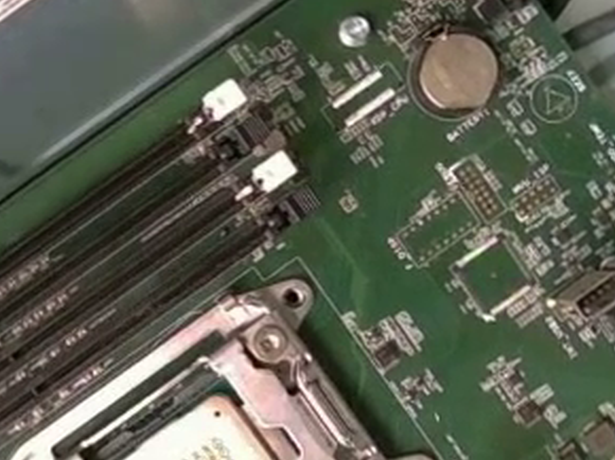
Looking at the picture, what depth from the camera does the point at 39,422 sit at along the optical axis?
20.6 centimetres

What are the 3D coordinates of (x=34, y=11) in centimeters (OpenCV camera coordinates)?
(-3.9, -3.1, 11.6)

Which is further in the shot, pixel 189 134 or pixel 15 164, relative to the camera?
pixel 189 134

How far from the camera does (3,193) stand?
20.8 centimetres

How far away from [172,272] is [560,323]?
0.102 metres

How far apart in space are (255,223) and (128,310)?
0.128 ft

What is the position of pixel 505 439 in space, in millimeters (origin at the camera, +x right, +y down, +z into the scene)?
(51, 55, 225)

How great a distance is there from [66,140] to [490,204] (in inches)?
4.33

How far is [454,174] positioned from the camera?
22.5 centimetres

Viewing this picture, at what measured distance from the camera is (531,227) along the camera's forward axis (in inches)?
8.95

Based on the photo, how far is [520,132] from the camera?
22.8cm

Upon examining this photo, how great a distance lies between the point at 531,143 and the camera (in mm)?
228

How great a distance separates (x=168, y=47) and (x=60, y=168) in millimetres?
43

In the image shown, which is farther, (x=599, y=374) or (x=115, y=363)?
(x=599, y=374)

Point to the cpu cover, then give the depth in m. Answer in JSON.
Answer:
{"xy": [291, 391], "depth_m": 0.211}

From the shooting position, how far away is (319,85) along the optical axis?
0.721ft

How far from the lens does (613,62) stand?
0.247 m
